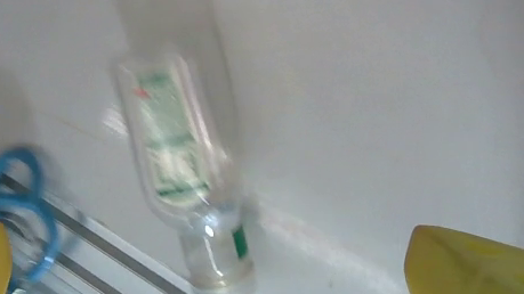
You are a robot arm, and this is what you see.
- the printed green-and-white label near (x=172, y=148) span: 7.8 cm
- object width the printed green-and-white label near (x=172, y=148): 2.7 cm
